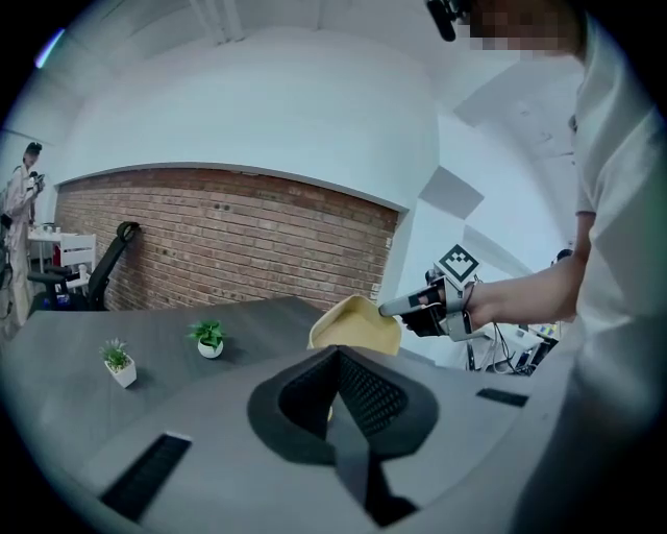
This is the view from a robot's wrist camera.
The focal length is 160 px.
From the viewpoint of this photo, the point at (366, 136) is 74.8 cm away.
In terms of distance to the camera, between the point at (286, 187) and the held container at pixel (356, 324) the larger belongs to the point at (286, 187).
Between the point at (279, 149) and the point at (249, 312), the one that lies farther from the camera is the point at (279, 149).
